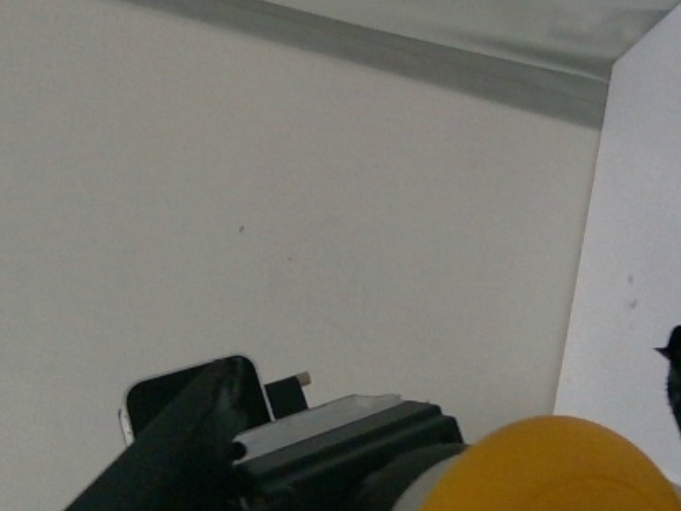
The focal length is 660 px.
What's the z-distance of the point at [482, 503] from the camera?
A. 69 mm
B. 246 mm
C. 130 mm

A

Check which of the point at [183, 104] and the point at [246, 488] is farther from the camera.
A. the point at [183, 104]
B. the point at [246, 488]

A

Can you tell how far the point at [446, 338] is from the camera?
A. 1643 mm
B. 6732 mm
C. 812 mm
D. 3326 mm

C

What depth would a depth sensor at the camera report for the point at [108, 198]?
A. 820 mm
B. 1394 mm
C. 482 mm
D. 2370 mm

A

